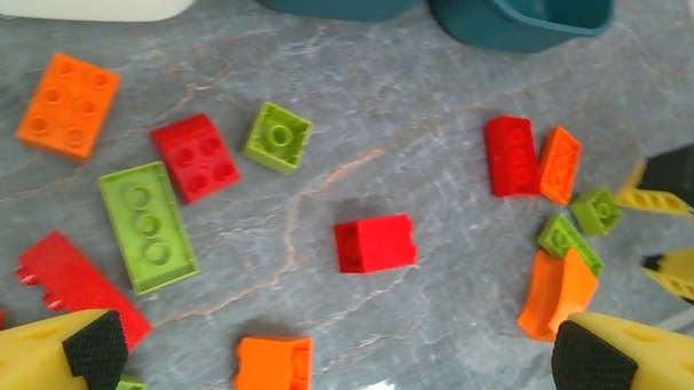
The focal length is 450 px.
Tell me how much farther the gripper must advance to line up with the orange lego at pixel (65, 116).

5.5 inches.

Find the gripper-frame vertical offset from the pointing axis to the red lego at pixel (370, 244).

3.4 inches down.

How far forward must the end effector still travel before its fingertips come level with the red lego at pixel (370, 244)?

6.0 inches.

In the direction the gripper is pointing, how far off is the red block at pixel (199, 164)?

6.0 inches.

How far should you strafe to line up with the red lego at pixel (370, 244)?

0.7 inches right.

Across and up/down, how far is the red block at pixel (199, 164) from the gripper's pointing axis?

3.0 inches left and 1.4 inches down.

